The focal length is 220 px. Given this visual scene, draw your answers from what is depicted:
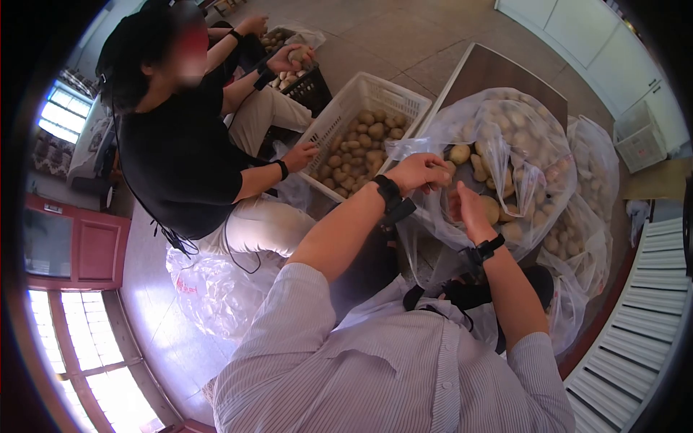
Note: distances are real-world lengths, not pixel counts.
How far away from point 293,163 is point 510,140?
678 millimetres

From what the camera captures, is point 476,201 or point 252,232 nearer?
point 476,201

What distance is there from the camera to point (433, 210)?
22.68 inches

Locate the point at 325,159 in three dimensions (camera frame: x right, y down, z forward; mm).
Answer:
(-160, -288, 906)

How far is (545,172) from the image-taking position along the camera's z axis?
0.52 metres

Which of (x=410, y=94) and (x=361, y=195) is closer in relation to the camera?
(x=361, y=195)

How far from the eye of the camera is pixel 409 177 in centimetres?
41.5

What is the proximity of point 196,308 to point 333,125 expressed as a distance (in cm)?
99.5

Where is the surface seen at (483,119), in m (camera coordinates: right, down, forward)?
(0.330, -0.294, 0.494)

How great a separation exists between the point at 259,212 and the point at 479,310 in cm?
59.1

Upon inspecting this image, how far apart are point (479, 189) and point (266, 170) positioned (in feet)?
2.06

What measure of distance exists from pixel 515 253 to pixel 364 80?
816 millimetres

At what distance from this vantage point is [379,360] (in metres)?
0.21

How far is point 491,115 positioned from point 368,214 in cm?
53.2

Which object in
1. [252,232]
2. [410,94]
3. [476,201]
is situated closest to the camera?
[476,201]

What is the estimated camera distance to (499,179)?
0.51 metres

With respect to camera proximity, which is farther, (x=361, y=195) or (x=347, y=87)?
(x=347, y=87)

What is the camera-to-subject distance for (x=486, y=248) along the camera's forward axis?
393 mm

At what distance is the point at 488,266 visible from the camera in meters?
0.40

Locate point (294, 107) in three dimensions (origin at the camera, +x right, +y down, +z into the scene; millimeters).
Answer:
(-265, -463, 744)

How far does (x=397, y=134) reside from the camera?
866mm

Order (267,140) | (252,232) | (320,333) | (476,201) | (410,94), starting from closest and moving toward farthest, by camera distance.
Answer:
(320,333) < (476,201) < (252,232) < (410,94) < (267,140)

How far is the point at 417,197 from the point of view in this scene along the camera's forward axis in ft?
2.03
